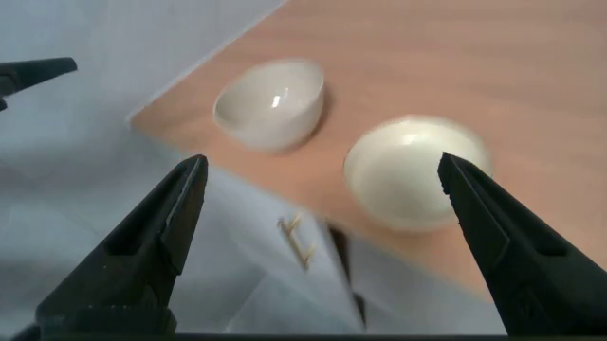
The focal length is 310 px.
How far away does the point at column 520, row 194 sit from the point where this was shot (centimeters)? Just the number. 29.2
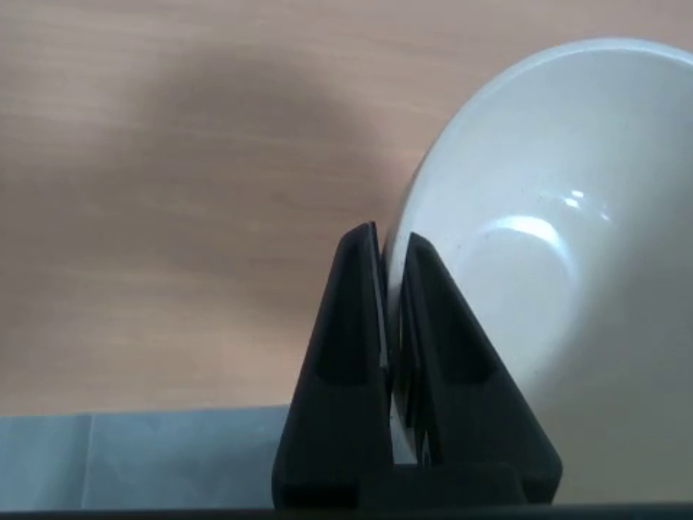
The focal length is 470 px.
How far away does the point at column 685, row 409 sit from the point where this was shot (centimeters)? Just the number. 15.6
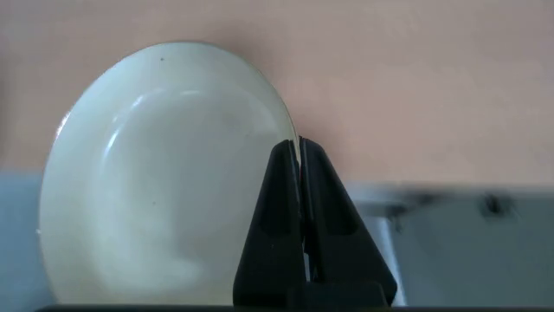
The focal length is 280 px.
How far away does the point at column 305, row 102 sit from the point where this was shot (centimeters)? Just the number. 23.4
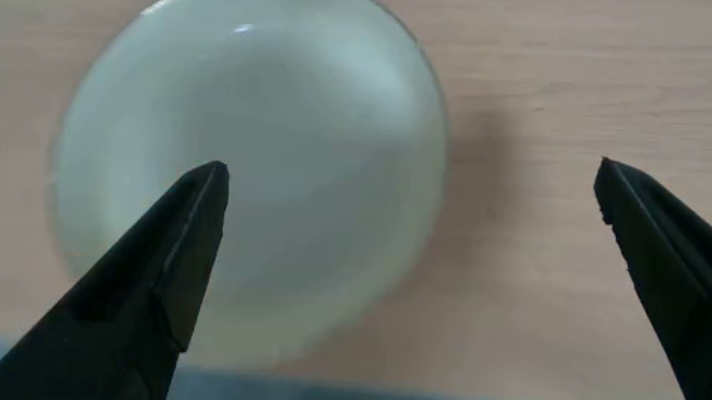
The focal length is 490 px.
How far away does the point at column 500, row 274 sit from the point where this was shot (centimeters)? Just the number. 19.1
